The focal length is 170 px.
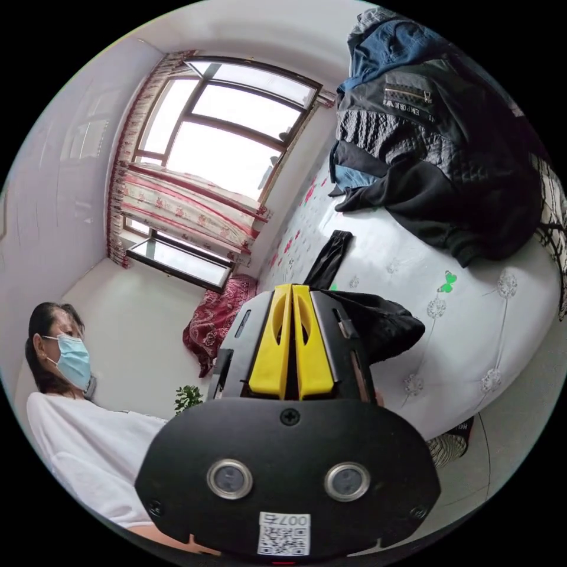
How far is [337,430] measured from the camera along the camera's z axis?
4.0 centimetres

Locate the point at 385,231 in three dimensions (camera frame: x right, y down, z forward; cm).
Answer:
(27.3, -15.7, 38.8)

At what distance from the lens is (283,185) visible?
177.7cm

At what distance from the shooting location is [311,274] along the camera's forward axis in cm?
72.5

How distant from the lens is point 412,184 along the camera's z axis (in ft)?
0.752

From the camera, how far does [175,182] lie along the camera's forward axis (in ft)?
5.396

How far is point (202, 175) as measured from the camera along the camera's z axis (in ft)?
6.096

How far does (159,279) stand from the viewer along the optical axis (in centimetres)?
221.3

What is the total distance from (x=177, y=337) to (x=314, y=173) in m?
2.563

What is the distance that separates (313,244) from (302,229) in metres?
0.411

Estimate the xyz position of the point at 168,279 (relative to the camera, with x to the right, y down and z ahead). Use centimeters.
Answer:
(-187.4, -16.4, 229.6)

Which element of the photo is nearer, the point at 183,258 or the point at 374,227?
the point at 374,227

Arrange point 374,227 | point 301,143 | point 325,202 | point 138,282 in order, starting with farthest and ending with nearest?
point 138,282
point 301,143
point 325,202
point 374,227

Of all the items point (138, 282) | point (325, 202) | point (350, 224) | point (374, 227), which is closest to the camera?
point (374, 227)

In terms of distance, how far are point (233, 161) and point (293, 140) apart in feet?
2.810

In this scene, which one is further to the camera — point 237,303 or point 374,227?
point 237,303

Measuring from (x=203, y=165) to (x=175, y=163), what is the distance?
470mm

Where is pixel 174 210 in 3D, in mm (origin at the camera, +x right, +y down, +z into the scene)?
(-1486, -1061, 1815)

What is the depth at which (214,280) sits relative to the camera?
2.270 meters

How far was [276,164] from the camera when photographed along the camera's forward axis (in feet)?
5.838

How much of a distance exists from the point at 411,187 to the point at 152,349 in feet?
8.024

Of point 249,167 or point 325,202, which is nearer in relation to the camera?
point 325,202

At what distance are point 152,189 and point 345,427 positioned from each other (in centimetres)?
281.9
